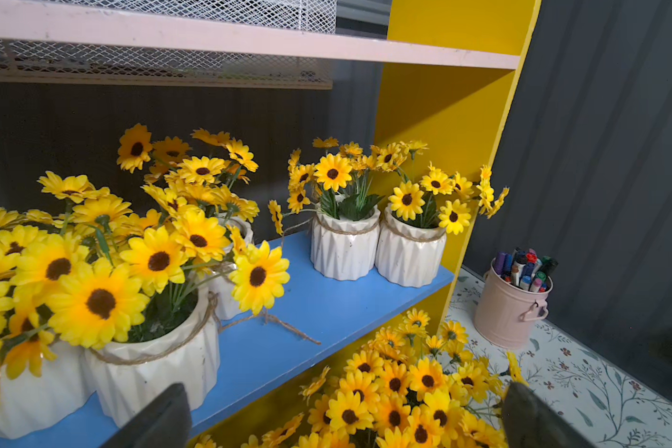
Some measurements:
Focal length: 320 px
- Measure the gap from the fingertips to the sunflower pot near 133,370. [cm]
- 19.5 centimeters
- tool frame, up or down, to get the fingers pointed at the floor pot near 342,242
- down
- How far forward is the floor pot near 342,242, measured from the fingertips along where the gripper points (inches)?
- 10.9 inches
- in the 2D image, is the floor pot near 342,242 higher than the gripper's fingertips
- yes
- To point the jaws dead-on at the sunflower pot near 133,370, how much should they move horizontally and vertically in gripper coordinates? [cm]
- left by 14.4 centimeters; down by 9.8 centimeters
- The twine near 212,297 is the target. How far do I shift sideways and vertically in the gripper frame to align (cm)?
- left by 11.3 centimeters; down by 9.5 centimeters
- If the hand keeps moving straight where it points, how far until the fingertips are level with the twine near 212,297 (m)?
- 0.155 meters
